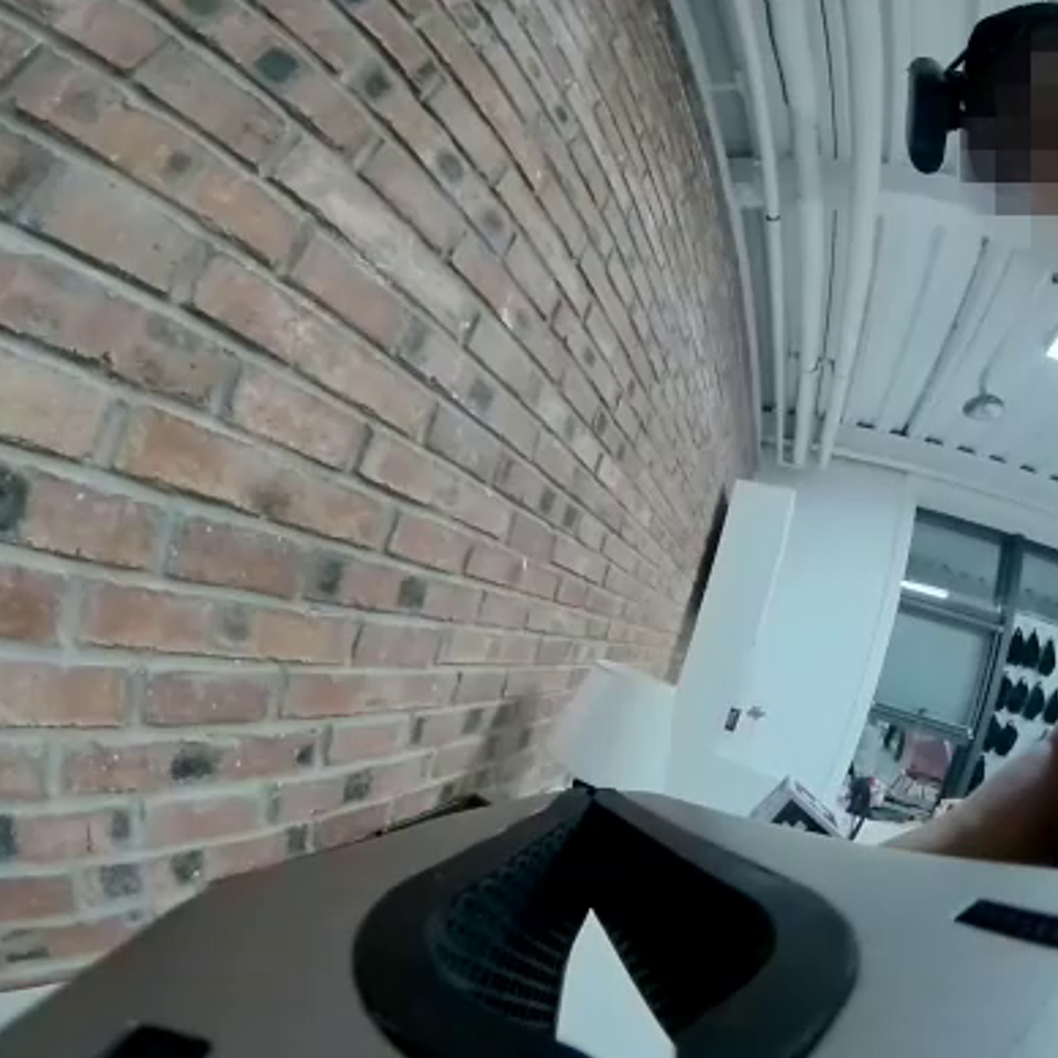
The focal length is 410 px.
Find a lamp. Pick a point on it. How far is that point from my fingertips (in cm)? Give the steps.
Where the fingertips would meet: pixel (610, 769), depth ~ 11.0 cm
Lamp: pixel (612, 737), depth ~ 59.9 cm
Ahead = object depth - fingertip depth = 59.9 - 11.0 = 48.9 cm
Right of the fingertips ~ 3.8 cm
Down from the fingertips ~ 18.4 cm
Distance = sqrt(ahead**2 + right**2 + down**2) = sqrt(48.9**2 + 3.8**2 + 18.4**2) = 52.4 cm
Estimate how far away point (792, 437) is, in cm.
243.8
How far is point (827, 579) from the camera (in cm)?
246.8
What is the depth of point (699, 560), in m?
1.768
